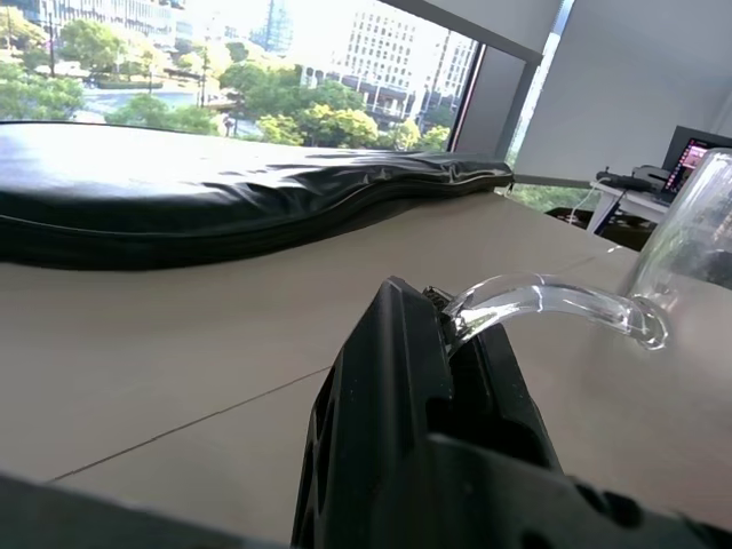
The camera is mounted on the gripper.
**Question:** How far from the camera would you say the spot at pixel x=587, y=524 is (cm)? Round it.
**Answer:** 5 cm

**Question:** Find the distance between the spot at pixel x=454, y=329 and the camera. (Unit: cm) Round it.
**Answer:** 7 cm

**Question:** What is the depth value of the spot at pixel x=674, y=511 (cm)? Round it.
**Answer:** 13 cm

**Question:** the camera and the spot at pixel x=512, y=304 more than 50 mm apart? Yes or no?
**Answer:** yes

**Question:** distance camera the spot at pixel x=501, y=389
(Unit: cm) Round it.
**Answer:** 7 cm

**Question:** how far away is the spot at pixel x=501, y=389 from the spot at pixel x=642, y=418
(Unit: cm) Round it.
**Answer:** 15 cm

